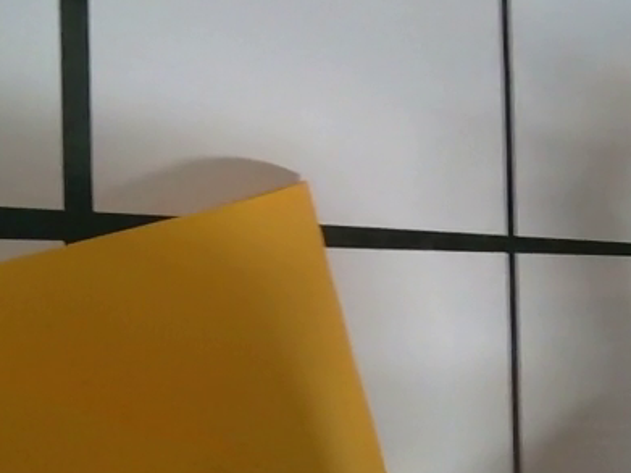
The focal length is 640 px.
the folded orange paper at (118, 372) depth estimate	0.077 m
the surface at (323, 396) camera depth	0.100 m
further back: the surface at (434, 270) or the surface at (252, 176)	the surface at (434, 270)
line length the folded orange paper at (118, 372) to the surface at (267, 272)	0.025 m
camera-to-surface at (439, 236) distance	0.132 m
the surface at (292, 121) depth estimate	0.110 m
